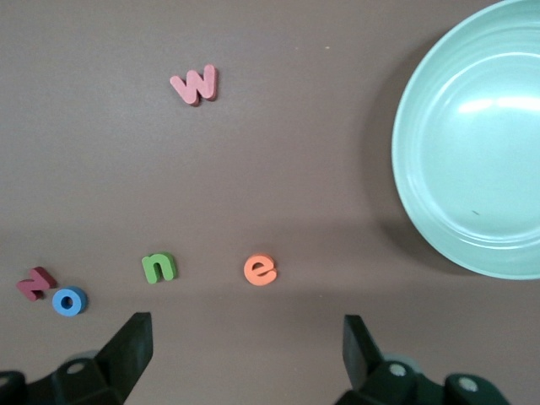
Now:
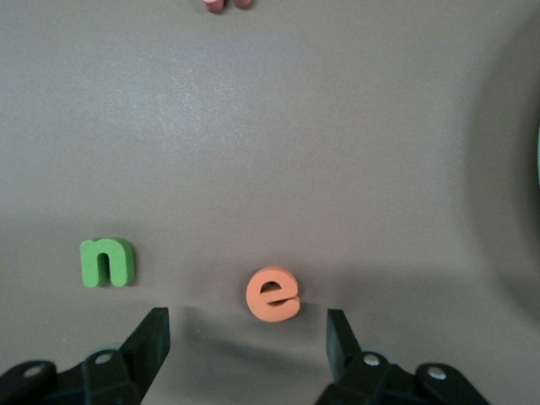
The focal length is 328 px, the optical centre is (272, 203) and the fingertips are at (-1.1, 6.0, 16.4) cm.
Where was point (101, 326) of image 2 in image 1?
[163, 304]
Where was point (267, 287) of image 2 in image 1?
[255, 266]
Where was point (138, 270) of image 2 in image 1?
[178, 268]
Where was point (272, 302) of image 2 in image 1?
[259, 274]
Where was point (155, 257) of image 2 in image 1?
[187, 259]
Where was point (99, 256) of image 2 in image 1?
[154, 264]
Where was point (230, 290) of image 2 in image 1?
[235, 271]
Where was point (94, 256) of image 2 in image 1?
[151, 265]
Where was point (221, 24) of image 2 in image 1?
[199, 111]
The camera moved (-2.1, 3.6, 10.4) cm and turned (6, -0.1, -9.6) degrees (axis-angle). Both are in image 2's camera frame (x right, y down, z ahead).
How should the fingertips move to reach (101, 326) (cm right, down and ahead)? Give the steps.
Match in image 1: (163, 304)
Lens distortion: small
With the camera's turn undone = (163, 304) rotated by (-6, 0.1, 9.6) degrees = (141, 322)
Parallax in x = 141 - 101 = 40 px
Pixels from centre = 141 - 272 = -131 px
Depth = (focal length × move right - pixels from centre × move ahead) / parallax = (328 × (-2.1) - (-131) × 10.4) / 40 = (-688.8 - (-1362.4)) / 40 = 673.6 / 40 = 16.8 cm
Right of the camera = (x - centre x) × depth / focal length = (101 - 272) × 16.8 / 328 = -8.8 cm
Down from the camera = (y - centre y) × depth / focal length = (326 - 203) × 16.8 / 328 = 6.3 cm
Offset = (right, down, depth) - fingertips = (-8.8, 6.3, 16.8) - (-1.1, 6.0, 16.4) = (-7.7, 0.3, 0.4) cm
Between the fingers? no
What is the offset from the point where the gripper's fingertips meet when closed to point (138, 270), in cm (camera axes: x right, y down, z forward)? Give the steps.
Match in image 1: (178, 268)
Lens distortion: small
With the camera's turn undone = (178, 268) rotated by (-6, 0.1, 9.6) degrees = (164, 287)
Parallax in x = 164 - 138 = 26 px
Pixels from centre = 164 - 272 = -108 px
Depth = (focal length × move right - pixels from centre × move ahead) / parallax = (328 × (-2.1) - (-108) × 10.4) / 26 = (-688.8 - (-1123.2)) / 26 = 434.4 / 26 = 16.7 cm
Right of the camera = (x - centre x) × depth / focal length = (138 - 272) × 16.7 / 328 = -6.8 cm
Down from the camera = (y - centre y) × depth / focal length = (270 - 203) × 16.7 / 328 = 3.4 cm
Offset = (right, down, depth) - fingertips = (-6.8, 3.4, 16.7) - (-1.1, 6.0, 16.4) = (-5.7, -2.6, 0.3) cm
Between the fingers? no
